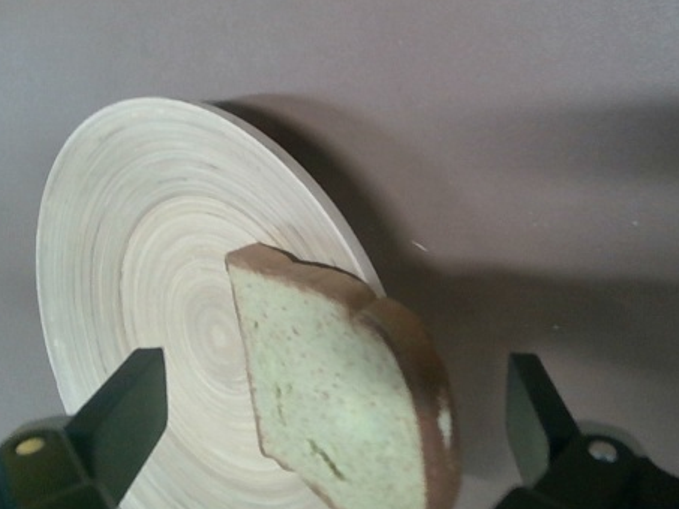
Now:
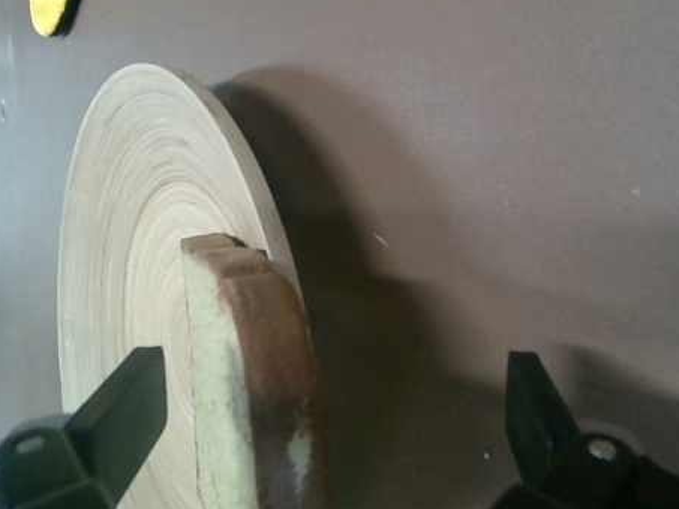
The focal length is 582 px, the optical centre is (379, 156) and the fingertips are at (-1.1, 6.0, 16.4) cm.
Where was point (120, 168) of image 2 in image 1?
[114, 180]
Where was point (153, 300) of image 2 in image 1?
[159, 297]
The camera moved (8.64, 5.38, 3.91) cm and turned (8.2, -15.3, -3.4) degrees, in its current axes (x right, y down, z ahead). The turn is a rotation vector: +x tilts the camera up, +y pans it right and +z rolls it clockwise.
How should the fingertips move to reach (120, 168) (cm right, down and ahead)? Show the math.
Same point in image 1: (114, 180)
Lens distortion: small
With the camera's turn undone = (114, 180) rotated by (-8.2, 15.3, 3.4) degrees = (280, 249)
Parallax in x = 280 - 120 = 160 px
Pixels from centre = 280 - 379 = -99 px
Depth = (focal length · move right - pixels from centre · move ahead) / parallax = (582 · 8.64 - (-99) · 3.91) / 160 = (5028.48 - (-387.09)) / 160 = 5415.57 / 160 = 33.8 cm
Right of the camera = (x - centre x) · depth / focal length = (120 - 379) · 33.8 / 582 = -15.0 cm
Down from the camera = (y - centre y) · depth / focal length = (168 - 156) · 33.8 / 582 = 0.7 cm
From the fingertips = (right, down, depth) - fingertips = (-15.0, 0.7, 33.8) - (-1.1, 6.0, 16.4) = (-13.9, -5.3, 17.4) cm
Between the fingers? no
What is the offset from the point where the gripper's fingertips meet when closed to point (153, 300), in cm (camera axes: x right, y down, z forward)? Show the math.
Same point in image 1: (159, 297)
Lens distortion: small
With the camera's turn undone = (159, 297) rotated by (-8.2, 15.3, 3.4) degrees = (308, 368)
Parallax in x = 308 - 153 = 155 px
Pixels from centre = 308 - 379 = -71 px
Depth = (focal length · move right - pixels from centre · move ahead) / parallax = (582 · 8.64 - (-71) · 3.91) / 155 = (5028.48 - (-277.61)) / 155 = 5306.09 / 155 = 34.2 cm
Right of the camera = (x - centre x) · depth / focal length = (153 - 379) · 34.2 / 582 = -13.3 cm
Down from the camera = (y - centre y) · depth / focal length = (300 - 156) · 34.2 / 582 = 8.5 cm
From the fingertips = (right, down, depth) - fingertips = (-13.3, 8.5, 34.2) - (-1.1, 6.0, 16.4) = (-12.2, 2.5, 17.8) cm
Between the fingers? no
